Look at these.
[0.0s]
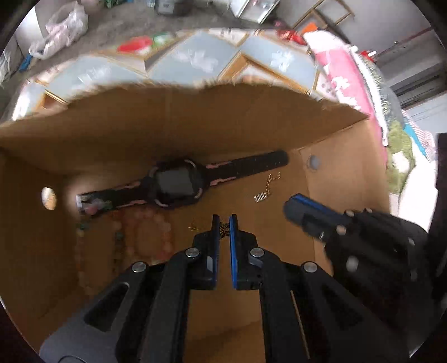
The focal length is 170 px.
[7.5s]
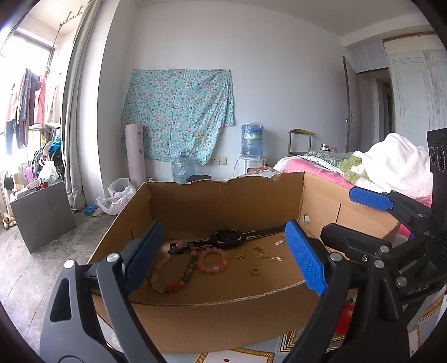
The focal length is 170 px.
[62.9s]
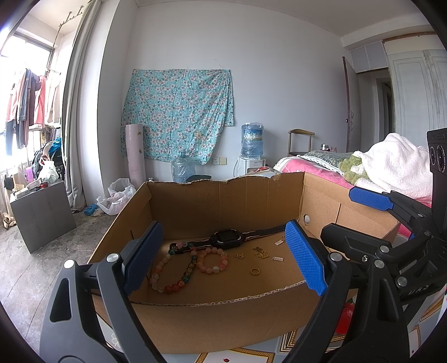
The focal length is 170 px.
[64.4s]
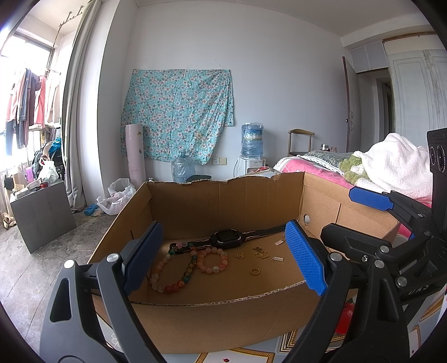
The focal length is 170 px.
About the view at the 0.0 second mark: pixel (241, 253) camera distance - 10 centimeters
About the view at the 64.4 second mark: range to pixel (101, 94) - 134 centimeters
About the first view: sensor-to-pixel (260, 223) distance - 22 centimeters
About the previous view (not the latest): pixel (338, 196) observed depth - 21 centimeters
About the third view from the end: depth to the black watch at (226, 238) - 32 centimeters
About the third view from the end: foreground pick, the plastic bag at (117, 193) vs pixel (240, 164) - The plastic bag at (117, 193)
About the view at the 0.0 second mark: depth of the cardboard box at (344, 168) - 20 centimeters
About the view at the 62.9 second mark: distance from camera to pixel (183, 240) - 28 centimeters
